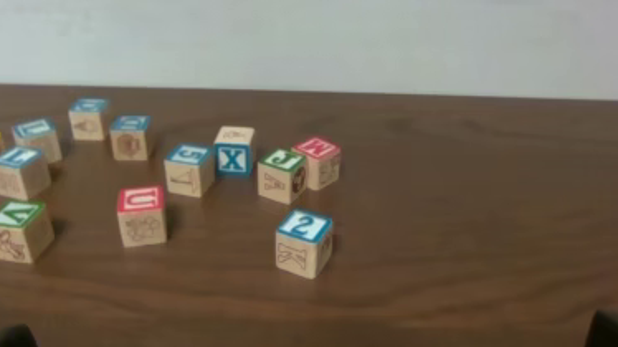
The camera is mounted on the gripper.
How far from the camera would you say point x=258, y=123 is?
54.5 cm

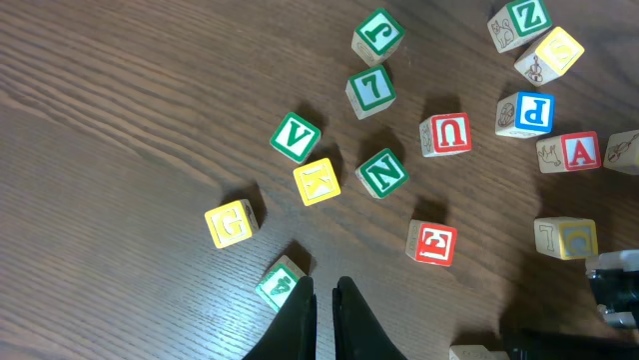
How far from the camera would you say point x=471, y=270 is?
28.1 cm

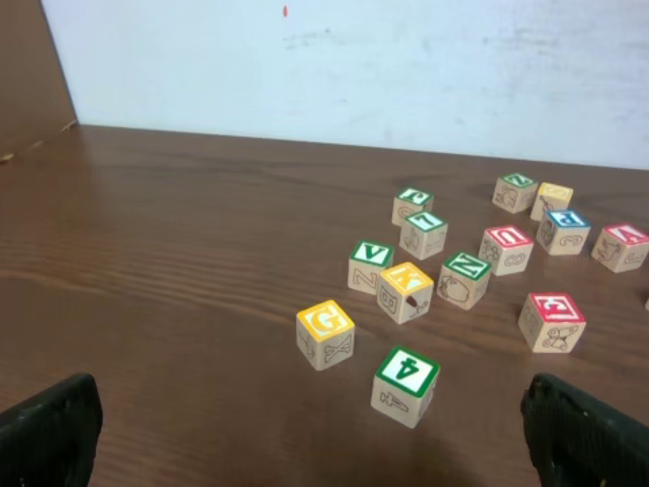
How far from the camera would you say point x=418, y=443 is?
25.7 cm

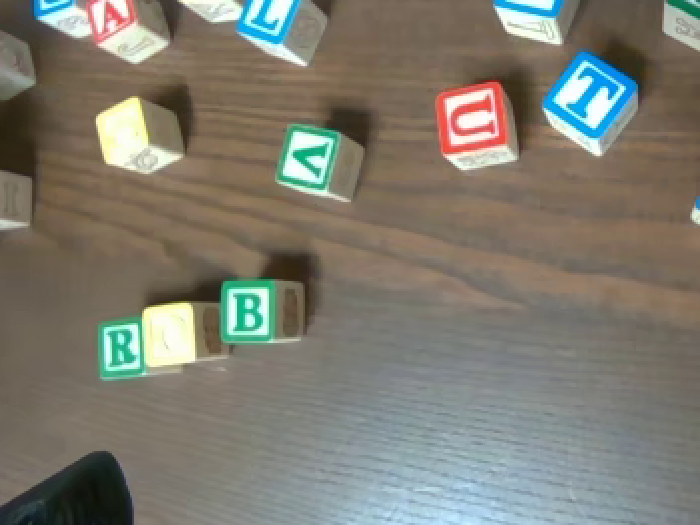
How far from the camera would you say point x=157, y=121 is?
37.3 cm

